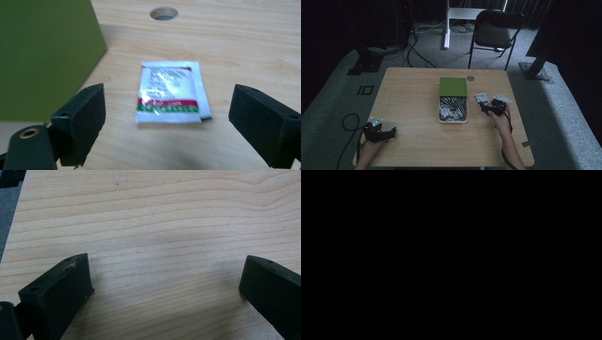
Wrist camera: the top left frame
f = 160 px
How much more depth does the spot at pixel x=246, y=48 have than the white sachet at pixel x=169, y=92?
approx. 1.8 inches
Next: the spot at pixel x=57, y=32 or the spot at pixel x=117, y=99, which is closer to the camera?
the spot at pixel x=57, y=32
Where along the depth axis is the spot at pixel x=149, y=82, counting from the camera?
approx. 6.9 inches
